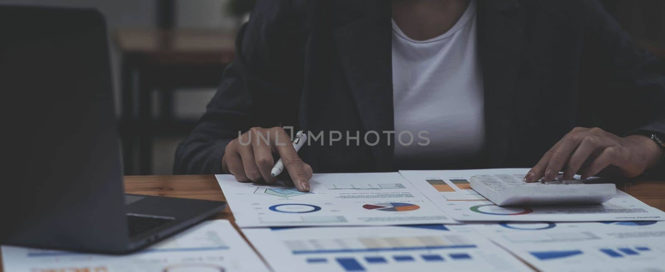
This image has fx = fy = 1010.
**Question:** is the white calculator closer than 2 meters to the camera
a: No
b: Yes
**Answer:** b

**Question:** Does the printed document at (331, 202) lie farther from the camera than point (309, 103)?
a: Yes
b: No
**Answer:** b

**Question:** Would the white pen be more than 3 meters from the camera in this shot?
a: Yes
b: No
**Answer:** b

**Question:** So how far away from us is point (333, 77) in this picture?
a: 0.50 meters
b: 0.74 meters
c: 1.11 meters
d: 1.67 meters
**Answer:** d

